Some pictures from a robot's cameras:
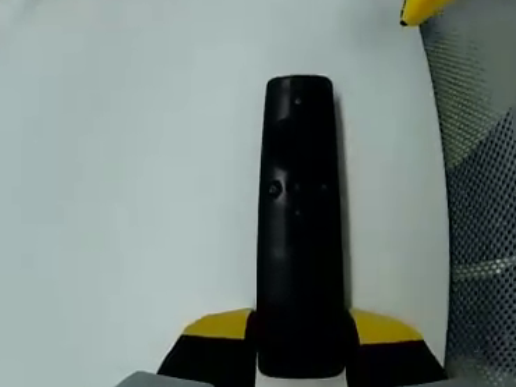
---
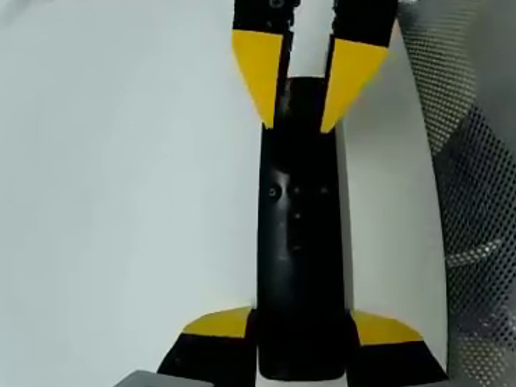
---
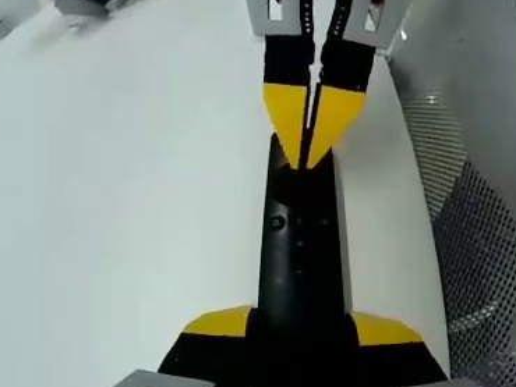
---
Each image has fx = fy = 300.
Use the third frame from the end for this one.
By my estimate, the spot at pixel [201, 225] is 15.1cm from the camera.
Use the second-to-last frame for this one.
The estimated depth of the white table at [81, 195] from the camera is 16.7cm.
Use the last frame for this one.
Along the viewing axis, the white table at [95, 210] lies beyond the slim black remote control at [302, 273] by 3.9cm.
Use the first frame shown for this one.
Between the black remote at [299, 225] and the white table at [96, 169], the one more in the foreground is the black remote.
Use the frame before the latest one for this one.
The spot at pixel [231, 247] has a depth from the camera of 14.4cm.
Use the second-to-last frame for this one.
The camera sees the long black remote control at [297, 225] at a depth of 12.6cm.
